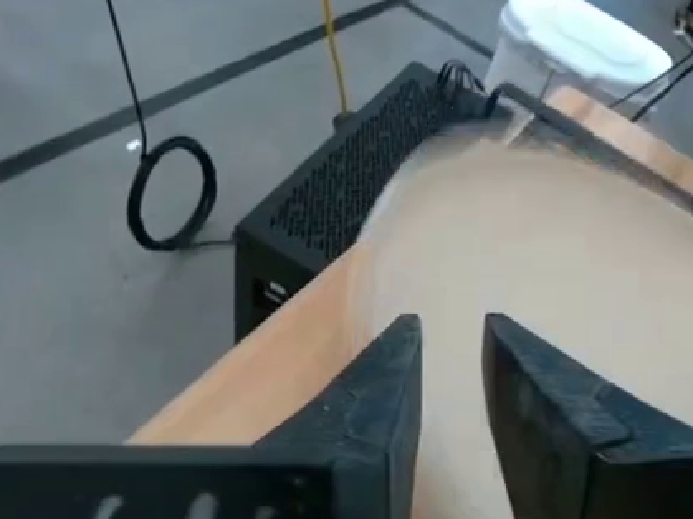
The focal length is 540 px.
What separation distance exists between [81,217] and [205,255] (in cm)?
32.7

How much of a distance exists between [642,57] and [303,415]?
133.3 centimetres

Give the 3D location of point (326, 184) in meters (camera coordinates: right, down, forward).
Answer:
(-0.027, -0.112, 0.802)

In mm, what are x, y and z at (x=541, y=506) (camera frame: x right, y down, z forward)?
(27, 34, 71)

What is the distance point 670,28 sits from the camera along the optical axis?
108.47 inches

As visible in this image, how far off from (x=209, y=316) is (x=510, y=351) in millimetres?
1299

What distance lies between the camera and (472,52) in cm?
225.3

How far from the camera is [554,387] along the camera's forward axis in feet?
0.23

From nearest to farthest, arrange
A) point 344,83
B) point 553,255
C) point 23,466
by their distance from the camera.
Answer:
point 23,466
point 553,255
point 344,83

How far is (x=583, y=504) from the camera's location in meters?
0.06

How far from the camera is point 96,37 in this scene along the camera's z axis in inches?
73.79

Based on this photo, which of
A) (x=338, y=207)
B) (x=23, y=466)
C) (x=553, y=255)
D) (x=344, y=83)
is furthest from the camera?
(x=344, y=83)

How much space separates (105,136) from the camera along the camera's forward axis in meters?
1.62

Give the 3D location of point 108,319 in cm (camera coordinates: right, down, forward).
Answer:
(-53.9, 13.8, 128.5)

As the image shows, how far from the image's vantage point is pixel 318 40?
2.10 meters

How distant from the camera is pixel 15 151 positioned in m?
1.53

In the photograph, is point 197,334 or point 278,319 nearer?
point 278,319

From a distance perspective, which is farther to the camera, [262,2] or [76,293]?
[262,2]

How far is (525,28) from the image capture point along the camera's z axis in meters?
1.21

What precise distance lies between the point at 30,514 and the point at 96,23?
7.265ft

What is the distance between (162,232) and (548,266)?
52.52 inches

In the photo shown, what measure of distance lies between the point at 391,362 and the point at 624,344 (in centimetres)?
16.6

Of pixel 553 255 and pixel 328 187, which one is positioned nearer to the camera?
pixel 553 255
